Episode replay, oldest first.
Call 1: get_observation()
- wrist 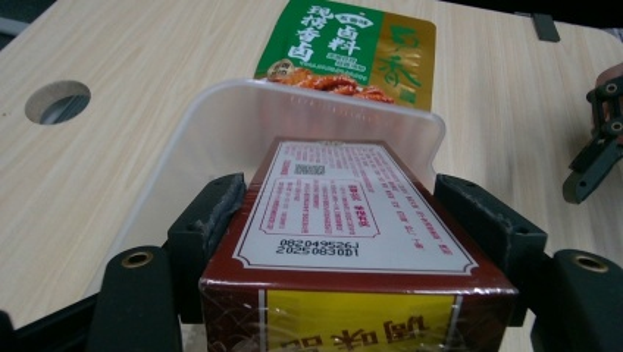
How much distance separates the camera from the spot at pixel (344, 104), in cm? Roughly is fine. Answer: 16 cm
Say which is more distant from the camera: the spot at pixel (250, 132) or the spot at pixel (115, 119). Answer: The spot at pixel (115, 119)
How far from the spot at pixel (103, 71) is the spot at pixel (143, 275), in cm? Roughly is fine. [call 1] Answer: 29 cm
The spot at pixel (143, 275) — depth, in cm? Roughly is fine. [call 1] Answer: 6 cm
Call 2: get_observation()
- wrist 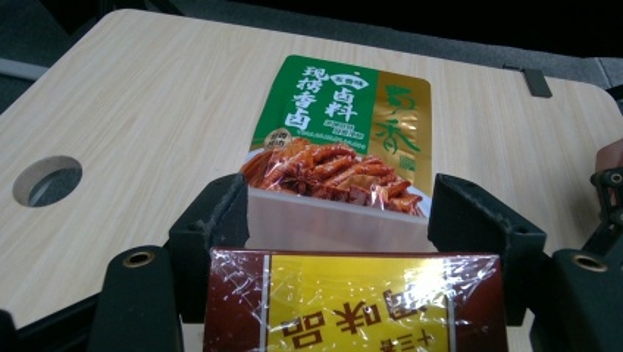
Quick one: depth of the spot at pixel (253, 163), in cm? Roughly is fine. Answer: 27 cm
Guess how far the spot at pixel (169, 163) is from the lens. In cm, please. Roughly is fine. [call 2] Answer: 27 cm
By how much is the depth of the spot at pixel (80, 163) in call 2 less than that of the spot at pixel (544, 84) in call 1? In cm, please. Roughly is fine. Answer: 4 cm
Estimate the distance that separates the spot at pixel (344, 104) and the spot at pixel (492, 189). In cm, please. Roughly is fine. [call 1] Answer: 16 cm
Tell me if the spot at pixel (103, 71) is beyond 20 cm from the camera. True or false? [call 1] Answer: True
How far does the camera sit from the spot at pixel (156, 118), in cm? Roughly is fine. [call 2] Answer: 30 cm
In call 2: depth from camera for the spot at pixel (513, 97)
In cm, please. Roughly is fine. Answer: 34 cm
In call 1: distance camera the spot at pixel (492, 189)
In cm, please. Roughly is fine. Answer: 24 cm
